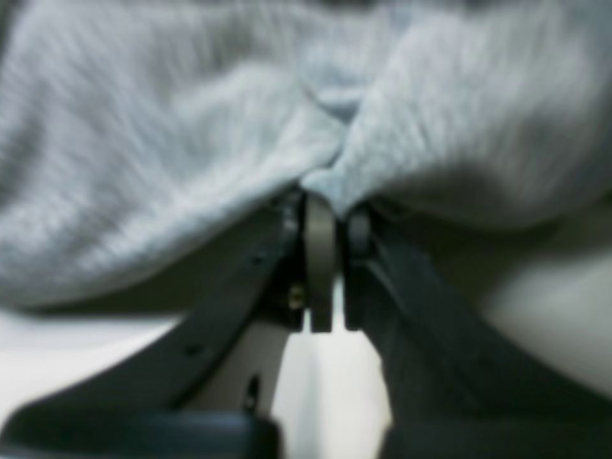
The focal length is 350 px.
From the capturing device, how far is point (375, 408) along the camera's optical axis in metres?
0.133

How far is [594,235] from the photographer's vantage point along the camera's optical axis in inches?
5.74

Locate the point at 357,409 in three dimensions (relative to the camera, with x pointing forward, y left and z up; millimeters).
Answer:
(133, -20, -70)

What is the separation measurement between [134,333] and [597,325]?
0.187m

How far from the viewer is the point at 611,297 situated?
140 mm

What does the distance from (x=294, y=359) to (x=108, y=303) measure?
0.243ft

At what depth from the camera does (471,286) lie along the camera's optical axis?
0.141 metres

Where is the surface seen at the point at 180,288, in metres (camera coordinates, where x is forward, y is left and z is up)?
(0.137, 0.047, -0.023)

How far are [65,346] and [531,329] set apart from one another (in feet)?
0.606

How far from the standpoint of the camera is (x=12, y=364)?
139 mm

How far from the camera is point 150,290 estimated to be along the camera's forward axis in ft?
0.451

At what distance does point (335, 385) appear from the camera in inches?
5.33

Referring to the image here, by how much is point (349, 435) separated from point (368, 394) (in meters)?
0.017

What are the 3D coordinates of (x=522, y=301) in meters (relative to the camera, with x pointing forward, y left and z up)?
(0.140, -0.091, -0.031)

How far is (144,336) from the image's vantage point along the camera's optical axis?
13.7cm

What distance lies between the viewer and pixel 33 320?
0.139 m
